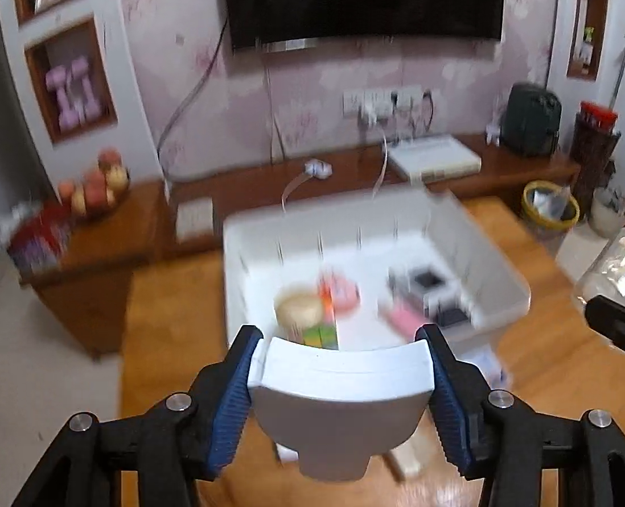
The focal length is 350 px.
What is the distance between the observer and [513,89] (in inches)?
46.72

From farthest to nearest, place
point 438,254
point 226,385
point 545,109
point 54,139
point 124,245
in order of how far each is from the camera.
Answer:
point 545,109 → point 54,139 → point 124,245 → point 438,254 → point 226,385

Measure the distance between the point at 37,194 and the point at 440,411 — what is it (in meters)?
1.145

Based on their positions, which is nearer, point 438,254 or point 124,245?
point 438,254

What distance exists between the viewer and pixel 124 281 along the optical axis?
2.948 feet

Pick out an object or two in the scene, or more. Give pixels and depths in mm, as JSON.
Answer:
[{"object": "tabletop", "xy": [552, 364], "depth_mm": 335}]

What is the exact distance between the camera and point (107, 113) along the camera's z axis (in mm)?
958

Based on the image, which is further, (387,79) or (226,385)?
(387,79)

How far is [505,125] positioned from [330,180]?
33.71 inches

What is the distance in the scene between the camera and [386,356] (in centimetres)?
9.8

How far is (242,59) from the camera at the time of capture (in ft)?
3.424

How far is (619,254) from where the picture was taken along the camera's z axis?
0.134m

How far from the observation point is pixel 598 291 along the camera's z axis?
13.0 cm

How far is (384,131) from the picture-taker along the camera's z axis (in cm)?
134.3

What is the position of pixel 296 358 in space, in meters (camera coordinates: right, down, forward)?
(-0.005, 0.031, 0.099)

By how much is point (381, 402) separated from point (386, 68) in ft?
4.380

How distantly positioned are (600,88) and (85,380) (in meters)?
2.783

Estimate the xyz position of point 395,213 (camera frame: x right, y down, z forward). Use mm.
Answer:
(120, -58, 493)
